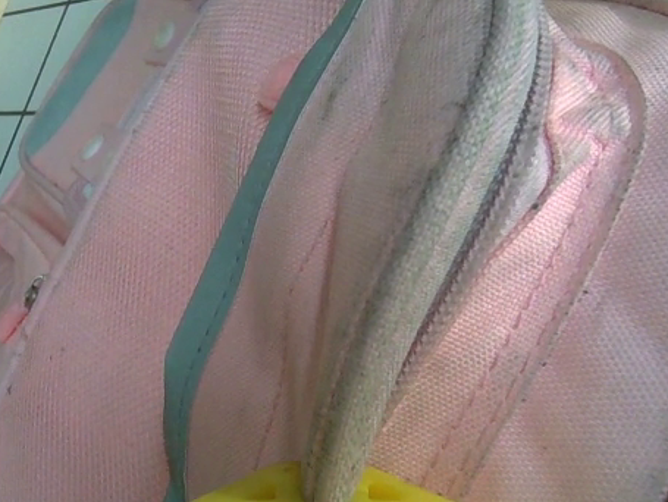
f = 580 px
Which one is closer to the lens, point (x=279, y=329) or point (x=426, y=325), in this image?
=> Point (x=426, y=325)
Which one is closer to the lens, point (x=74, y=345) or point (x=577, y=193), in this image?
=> Point (x=577, y=193)
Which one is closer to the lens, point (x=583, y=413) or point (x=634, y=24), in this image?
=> Point (x=583, y=413)
